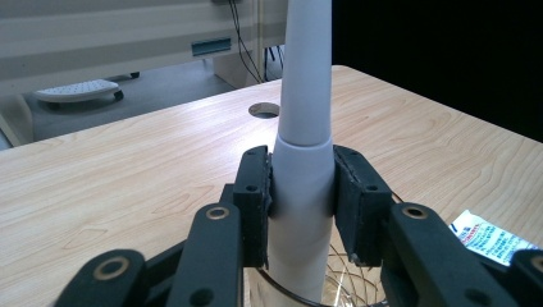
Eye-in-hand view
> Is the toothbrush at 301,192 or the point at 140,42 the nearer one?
the toothbrush at 301,192
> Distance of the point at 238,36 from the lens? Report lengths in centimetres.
142.0 cm
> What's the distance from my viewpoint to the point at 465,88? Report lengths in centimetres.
85.8 cm
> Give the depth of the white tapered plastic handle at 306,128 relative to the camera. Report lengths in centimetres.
8.5 cm
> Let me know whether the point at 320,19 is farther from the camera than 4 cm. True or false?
true
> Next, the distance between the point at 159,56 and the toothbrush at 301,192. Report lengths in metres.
1.331 m
